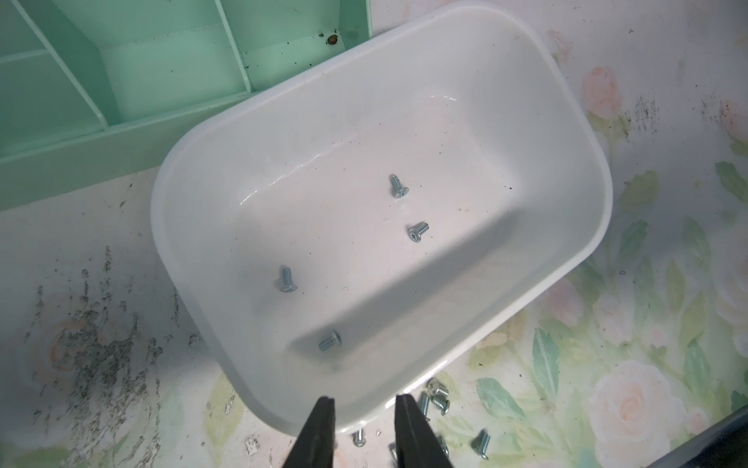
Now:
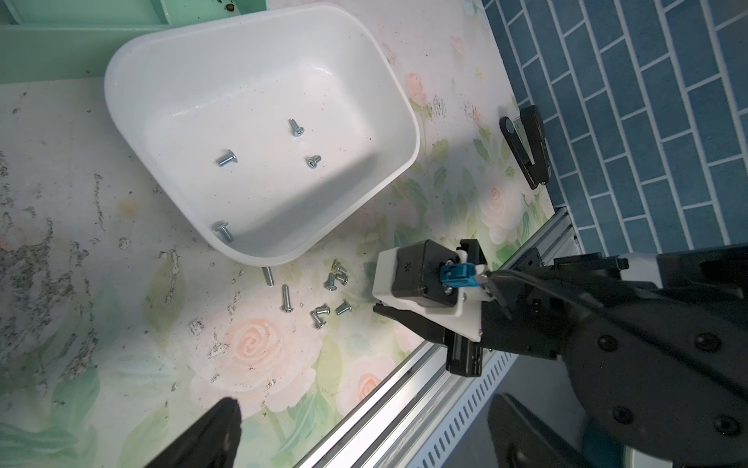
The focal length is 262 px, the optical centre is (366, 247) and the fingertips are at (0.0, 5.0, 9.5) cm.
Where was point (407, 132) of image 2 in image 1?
[590, 183]
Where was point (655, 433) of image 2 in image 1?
out of view
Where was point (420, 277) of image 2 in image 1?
out of view
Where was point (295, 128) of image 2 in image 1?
[397, 188]
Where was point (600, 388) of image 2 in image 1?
out of view
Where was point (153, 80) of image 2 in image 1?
[223, 164]
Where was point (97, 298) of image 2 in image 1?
[165, 401]
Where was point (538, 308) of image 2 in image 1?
out of view
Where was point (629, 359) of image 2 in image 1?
out of view
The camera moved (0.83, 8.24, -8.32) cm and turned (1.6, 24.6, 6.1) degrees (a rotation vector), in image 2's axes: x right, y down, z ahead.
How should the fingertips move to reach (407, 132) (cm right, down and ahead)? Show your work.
In image 1: (590, 183)
Lens distortion: small, but non-square pixels can throw off triangulation
Estimated depth ≈ 29.2 cm
Right of the camera ≈ 4.6 cm
Down from the camera ≈ -12.0 cm
Offset = (right, down, depth) - fingertips = (4.6, -12.0, 29.2) - (0.0, 5.0, 9.5) = (4.6, -17.0, 19.7) cm
Is that point where the fingertips would close? no
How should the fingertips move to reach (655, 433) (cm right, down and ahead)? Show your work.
In image 1: out of view, so can't triangulate
Estimated depth ≈ 10.1 cm
Right of the camera ≈ 11.3 cm
Down from the camera ≈ 6.7 cm
Offset = (right, down, depth) - fingertips = (11.3, 6.7, 10.1) - (0.0, 5.0, 9.5) = (11.3, 1.7, 0.6) cm
Is that point where the fingertips would close? no
